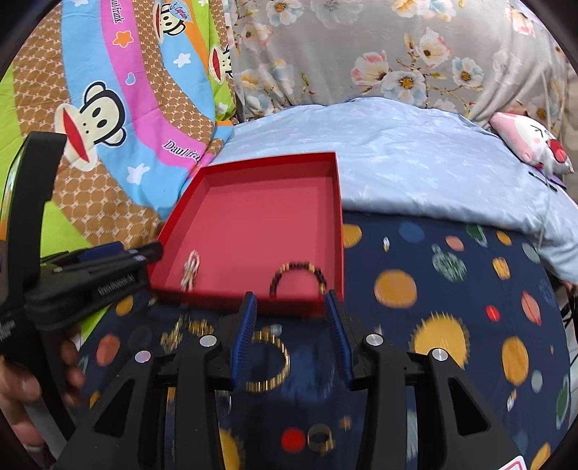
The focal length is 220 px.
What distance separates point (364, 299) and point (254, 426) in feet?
0.545

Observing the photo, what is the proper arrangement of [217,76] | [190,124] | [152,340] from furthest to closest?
[217,76] > [190,124] > [152,340]

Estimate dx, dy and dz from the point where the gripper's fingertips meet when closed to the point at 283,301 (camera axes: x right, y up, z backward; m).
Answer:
(-0.007, -0.015, -0.063)

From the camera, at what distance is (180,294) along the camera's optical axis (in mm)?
217

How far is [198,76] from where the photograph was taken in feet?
1.791

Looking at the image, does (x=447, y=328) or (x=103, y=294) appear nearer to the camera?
(x=103, y=294)

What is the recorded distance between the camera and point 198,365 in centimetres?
6.3

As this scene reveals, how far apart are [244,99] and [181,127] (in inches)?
20.04

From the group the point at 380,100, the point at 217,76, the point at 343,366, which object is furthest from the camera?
the point at 380,100

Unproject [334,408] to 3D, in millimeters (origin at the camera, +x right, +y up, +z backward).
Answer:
(36, -136, -145)

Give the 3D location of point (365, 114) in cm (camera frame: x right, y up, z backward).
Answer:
(31.3, 53.4, -78.0)

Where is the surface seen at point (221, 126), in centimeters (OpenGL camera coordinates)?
(-23.6, 40.1, -67.1)

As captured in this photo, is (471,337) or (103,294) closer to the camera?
(103,294)

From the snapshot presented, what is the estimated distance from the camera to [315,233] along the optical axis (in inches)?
11.41

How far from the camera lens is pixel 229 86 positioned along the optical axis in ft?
2.463

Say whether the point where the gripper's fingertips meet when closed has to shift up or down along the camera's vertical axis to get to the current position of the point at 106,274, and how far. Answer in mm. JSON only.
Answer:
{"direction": "up", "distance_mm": 20}

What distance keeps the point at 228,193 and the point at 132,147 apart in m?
0.293

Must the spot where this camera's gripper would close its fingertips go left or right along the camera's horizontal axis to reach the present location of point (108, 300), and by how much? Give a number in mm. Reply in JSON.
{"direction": "left", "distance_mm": 98}

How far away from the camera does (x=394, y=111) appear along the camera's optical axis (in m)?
0.752

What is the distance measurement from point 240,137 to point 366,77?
2.105 ft

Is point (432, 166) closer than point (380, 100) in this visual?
Yes

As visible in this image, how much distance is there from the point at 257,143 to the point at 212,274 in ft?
1.488

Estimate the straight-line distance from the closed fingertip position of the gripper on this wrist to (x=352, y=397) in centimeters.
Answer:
10.7

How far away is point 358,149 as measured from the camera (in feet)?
1.559

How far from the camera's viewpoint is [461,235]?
273 mm

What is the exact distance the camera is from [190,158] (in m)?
0.469

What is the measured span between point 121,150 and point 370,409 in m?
0.566
